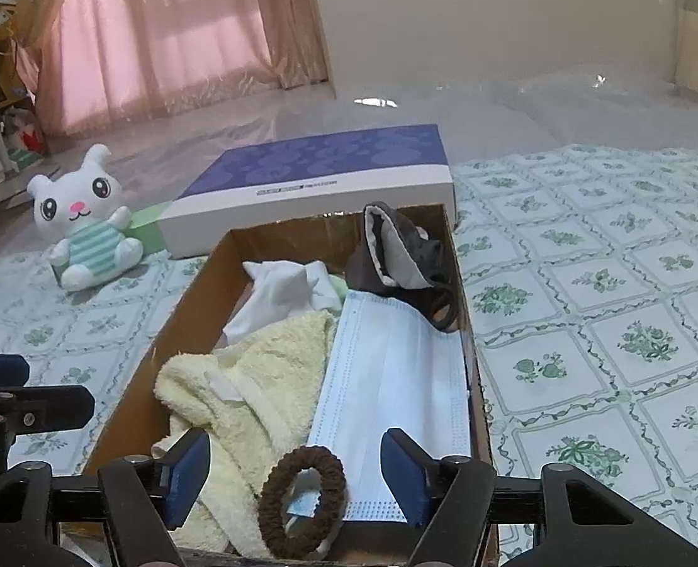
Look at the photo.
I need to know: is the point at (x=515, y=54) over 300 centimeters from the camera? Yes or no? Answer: No.
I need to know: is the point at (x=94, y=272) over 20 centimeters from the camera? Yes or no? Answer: Yes.
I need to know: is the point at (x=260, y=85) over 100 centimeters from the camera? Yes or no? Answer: Yes.
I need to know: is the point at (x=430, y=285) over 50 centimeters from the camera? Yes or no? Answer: No.
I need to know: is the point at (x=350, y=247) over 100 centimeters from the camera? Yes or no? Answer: No.
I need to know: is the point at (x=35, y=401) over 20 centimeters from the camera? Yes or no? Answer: No.
